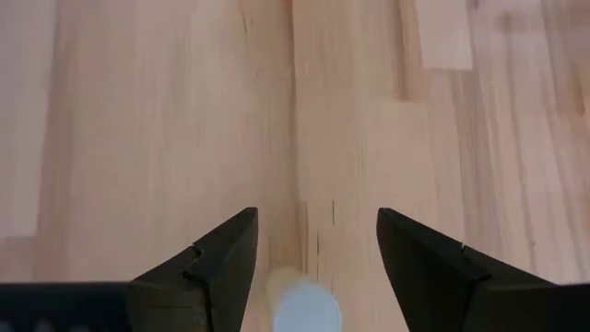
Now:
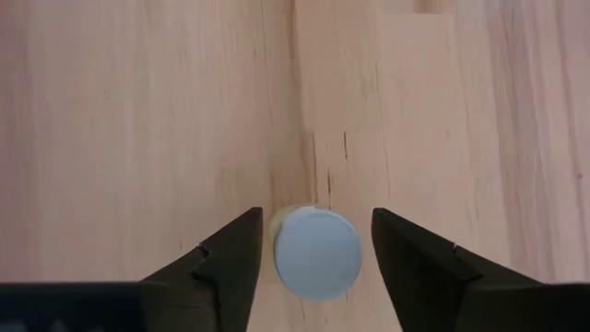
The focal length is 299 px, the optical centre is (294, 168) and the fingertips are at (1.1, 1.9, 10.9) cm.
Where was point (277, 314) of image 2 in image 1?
out of view
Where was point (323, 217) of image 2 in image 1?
[312, 292]
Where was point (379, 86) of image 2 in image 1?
[364, 162]
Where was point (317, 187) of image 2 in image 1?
[308, 253]
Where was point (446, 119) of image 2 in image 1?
[419, 192]
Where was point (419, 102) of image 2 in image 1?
[397, 177]
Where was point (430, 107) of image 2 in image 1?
[407, 182]
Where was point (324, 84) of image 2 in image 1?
[318, 159]
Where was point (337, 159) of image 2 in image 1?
[326, 225]
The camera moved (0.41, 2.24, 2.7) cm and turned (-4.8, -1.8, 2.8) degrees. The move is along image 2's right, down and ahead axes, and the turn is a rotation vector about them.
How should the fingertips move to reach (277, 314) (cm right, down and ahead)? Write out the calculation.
Match in image 1: out of view, so can't triangulate
Estimated depth ≈ 14.5 cm
Right of the camera = (x - centre x) * depth / focal length = (277 - 294) * 14.5 / 299 = -0.8 cm
Down from the camera = (y - centre y) * depth / focal length = (314 - 168) * 14.5 / 299 = 7.1 cm
From the fingertips = (right, down, depth) - fingertips = (-0.8, 7.1, 14.5) - (1.1, 1.9, 10.9) = (-1.9, 5.2, 3.6) cm
Would the fingertips close on that exact spot? no
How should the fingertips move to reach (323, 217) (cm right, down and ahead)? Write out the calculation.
Match in image 1: (312, 292)
Lens distortion: small
With the camera's turn undone = (312, 292) rotated by (4.8, 1.8, -2.8) degrees = (326, 263)
Disparity in y = 263 - 217 = 46 px
Pixels from centre = 263 - 168 = 95 px
Depth = (focal length * move down - pixels from centre * move ahead) / disparity = (299 * 2.24 - 95 * 2.7) / 46 = (669.76 - 256.5) / 46 = 413.26 / 46 = 9.0 cm
Right of the camera = (x - centre x) * depth / focal length = (323 - 294) * 9.0 / 299 = 0.9 cm
Down from the camera = (y - centre y) * depth / focal length = (217 - 168) * 9.0 / 299 = 1.5 cm
From the fingertips = (right, down, depth) - fingertips = (0.9, 1.5, 9.0) - (1.1, 1.9, 10.9) = (-0.2, -0.4, -1.9) cm
Would the fingertips close on that exact spot? maybe
